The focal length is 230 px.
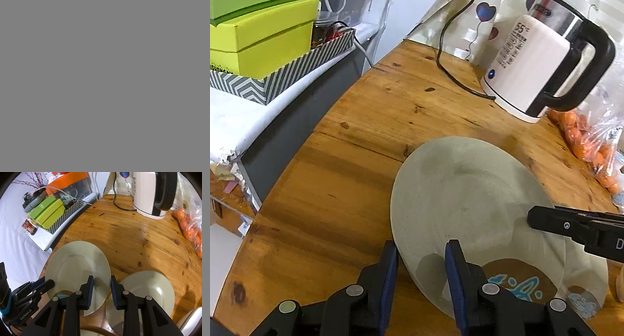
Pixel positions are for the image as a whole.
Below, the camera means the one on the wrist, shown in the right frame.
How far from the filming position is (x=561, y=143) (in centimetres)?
39.5

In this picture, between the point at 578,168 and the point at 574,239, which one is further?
the point at 578,168

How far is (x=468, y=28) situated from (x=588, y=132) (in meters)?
0.334

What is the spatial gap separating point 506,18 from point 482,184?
16.83 inches

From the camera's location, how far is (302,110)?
0.318 metres

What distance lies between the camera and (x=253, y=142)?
0.222 meters

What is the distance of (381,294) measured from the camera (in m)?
0.073

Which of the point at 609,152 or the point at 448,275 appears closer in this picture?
the point at 448,275

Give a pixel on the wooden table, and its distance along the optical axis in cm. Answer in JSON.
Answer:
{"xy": [356, 150], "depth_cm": 21.3}

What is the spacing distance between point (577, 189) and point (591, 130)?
0.150m

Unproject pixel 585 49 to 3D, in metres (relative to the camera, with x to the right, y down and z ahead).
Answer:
(0.268, -0.202, 0.248)

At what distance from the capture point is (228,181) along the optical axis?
1.229 ft

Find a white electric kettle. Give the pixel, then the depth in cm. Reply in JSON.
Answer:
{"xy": [534, 66], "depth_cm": 30.8}

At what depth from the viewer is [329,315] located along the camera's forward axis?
5.7cm

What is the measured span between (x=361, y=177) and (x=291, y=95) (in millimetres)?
163

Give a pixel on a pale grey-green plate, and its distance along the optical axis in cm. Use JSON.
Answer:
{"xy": [458, 201], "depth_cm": 15.5}

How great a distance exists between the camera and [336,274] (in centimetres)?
13.9

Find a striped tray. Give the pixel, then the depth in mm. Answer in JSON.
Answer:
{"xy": [275, 87], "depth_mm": 216}

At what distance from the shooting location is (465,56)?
1.556 feet

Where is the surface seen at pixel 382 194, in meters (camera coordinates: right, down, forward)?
(-0.030, 0.023, 0.191)

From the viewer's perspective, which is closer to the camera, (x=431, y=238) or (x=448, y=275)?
(x=448, y=275)
